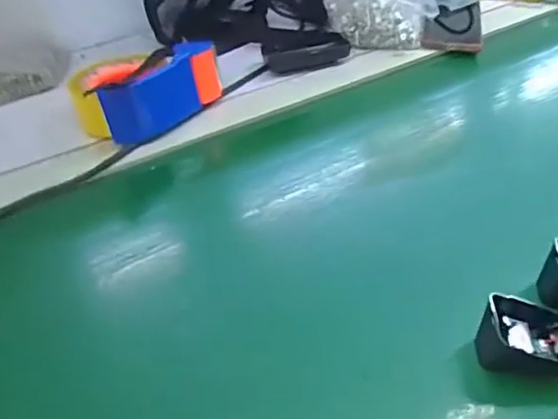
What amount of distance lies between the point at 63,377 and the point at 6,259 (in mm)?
166

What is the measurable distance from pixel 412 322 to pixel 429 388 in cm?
12.4

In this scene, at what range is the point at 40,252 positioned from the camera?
590 millimetres

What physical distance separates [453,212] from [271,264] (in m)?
0.381

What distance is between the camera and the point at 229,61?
69.1 centimetres

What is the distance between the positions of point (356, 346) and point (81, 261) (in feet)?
1.801

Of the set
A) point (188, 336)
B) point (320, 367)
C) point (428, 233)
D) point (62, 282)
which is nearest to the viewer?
point (62, 282)

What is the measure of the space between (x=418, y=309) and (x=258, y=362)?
1.151ft

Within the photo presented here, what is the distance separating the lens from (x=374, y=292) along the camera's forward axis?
1035 mm

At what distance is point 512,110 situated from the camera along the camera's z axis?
1.010 metres

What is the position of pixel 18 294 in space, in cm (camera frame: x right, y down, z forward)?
(-27.1, 8.9, 56.3)

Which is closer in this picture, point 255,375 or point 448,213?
point 255,375

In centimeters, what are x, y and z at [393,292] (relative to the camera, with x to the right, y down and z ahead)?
(22.1, 16.1, 104.5)

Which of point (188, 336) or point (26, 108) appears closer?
point (26, 108)

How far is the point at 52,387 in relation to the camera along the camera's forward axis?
61.3 centimetres

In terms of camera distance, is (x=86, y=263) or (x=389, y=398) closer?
(x=86, y=263)

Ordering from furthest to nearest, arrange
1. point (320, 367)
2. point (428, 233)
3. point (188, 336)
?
point (428, 233) → point (320, 367) → point (188, 336)

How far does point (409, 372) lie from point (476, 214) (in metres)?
0.332

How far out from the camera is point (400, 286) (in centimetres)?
104.8

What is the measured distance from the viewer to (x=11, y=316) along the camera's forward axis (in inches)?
21.88

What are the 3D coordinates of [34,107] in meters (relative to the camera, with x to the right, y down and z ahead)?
(-0.293, -0.122, 0.650)

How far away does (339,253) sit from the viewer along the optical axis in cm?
101.1

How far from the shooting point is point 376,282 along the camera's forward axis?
3.394 feet
